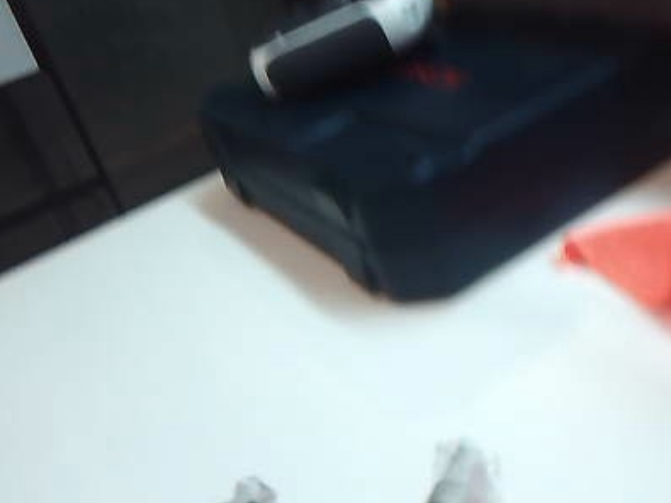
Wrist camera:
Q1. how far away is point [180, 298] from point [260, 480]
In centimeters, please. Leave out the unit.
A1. 23.3

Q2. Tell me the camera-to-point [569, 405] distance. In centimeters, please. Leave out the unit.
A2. 37.5

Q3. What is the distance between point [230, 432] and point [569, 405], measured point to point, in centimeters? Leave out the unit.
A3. 19.2

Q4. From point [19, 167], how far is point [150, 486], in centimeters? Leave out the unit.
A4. 225.2

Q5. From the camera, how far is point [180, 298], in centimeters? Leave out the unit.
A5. 61.2

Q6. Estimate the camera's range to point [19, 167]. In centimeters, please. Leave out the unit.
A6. 248.1

